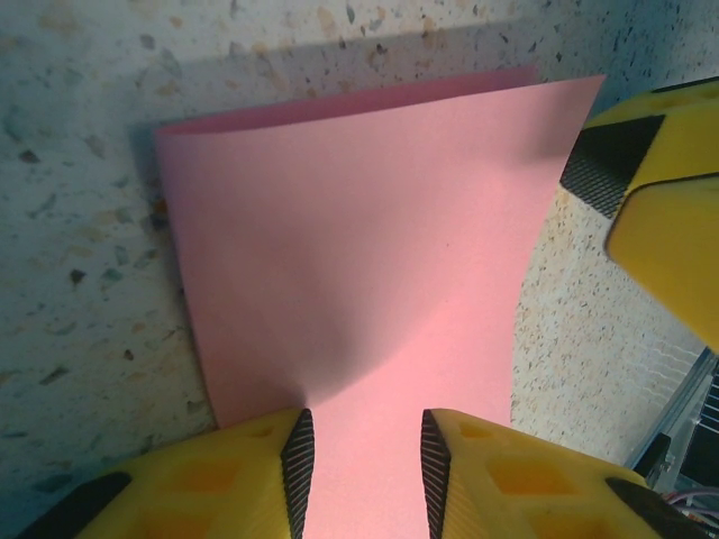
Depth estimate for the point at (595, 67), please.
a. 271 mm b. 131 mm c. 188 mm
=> b
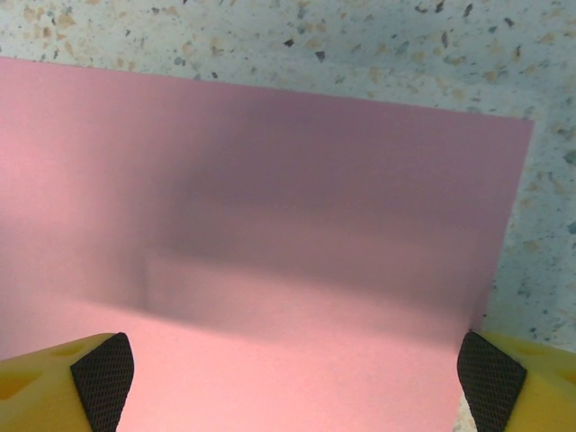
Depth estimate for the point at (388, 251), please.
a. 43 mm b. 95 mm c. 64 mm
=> b
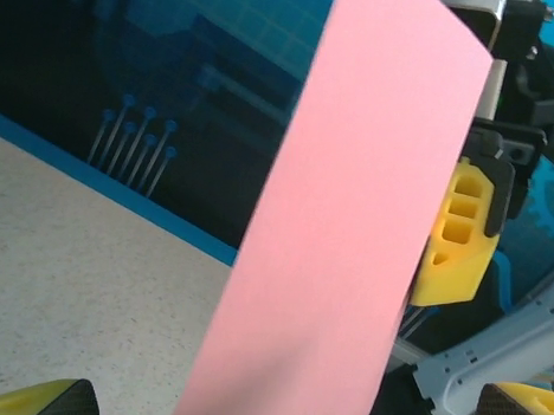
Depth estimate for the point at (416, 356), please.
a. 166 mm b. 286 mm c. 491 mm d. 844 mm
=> d
